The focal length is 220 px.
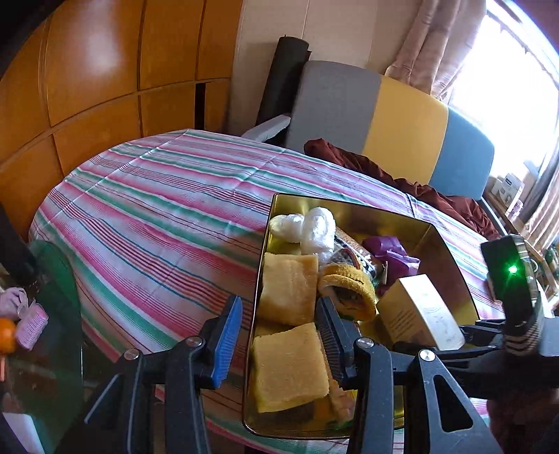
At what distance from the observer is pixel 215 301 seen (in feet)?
0.72

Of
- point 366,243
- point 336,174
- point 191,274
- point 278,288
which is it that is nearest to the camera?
point 278,288

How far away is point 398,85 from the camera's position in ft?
2.23

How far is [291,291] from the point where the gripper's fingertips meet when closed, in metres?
0.07

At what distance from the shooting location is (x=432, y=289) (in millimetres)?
179

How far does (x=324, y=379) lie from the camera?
140mm

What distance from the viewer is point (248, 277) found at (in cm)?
24.9

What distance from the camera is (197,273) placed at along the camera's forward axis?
24.0 cm

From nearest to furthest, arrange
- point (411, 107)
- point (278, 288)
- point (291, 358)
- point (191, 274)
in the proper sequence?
point (291, 358) → point (278, 288) → point (191, 274) → point (411, 107)

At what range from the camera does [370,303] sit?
0.19 m

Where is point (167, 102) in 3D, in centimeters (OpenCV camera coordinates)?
(-49.1, -63.1, 70.5)

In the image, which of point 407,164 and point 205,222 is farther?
point 407,164

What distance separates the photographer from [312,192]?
0.40m

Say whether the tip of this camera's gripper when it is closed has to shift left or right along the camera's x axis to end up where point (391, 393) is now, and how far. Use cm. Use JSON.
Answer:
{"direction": "right", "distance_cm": 3.5}

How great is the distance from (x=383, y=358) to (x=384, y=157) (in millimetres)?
1036

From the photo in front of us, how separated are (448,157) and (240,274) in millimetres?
1114

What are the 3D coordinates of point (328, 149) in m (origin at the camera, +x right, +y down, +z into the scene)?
(0.142, -0.264, 0.551)

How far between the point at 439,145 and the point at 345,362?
1133 millimetres

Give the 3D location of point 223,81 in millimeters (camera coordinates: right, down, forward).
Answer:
(-328, -983, 992)

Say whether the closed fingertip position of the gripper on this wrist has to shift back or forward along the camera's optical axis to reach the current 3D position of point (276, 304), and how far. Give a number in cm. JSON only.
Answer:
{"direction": "forward", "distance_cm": 6.0}

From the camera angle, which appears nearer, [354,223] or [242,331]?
[242,331]

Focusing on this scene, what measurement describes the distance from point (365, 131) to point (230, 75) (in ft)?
3.00

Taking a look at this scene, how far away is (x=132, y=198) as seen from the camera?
1.063 ft

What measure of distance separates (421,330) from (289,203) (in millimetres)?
228

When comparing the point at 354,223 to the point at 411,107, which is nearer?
the point at 354,223

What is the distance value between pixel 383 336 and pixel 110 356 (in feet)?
0.97

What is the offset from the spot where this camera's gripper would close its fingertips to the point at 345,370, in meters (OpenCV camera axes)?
(0.025, 0.012, -0.064)
